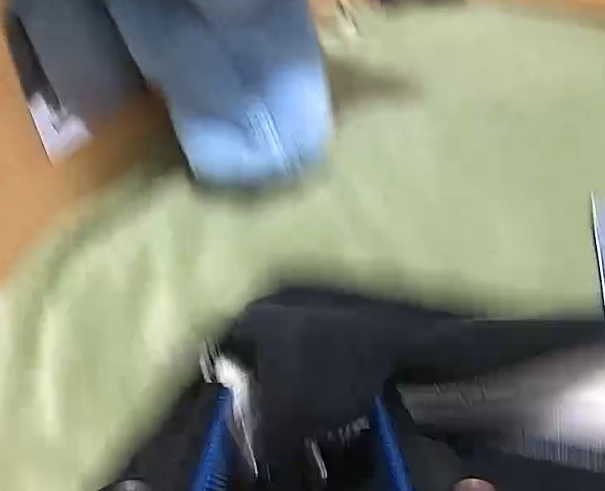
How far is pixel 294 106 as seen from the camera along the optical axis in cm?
38.9

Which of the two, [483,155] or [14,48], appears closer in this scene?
[14,48]

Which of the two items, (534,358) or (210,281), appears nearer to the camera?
(534,358)

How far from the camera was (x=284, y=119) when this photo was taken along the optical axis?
38.3 cm

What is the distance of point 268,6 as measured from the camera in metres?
0.396

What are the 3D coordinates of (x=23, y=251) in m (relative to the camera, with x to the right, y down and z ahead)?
(-0.203, 0.003, 0.323)

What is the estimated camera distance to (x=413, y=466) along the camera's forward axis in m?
0.081

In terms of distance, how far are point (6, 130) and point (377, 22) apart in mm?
611

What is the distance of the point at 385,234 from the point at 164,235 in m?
0.154

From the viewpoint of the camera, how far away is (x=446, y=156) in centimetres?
40.5

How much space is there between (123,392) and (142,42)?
0.949ft

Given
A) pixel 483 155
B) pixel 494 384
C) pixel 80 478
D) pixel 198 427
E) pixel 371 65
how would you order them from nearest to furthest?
pixel 198 427, pixel 494 384, pixel 80 478, pixel 483 155, pixel 371 65

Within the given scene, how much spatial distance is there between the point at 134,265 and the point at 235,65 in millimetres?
181

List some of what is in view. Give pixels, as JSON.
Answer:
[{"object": "pants", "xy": [306, 381]}]

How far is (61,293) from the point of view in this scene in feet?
1.000

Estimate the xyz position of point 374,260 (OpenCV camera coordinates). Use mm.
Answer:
(45, 9, 308)

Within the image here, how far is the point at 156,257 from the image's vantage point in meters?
0.328

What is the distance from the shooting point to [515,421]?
0.537 ft
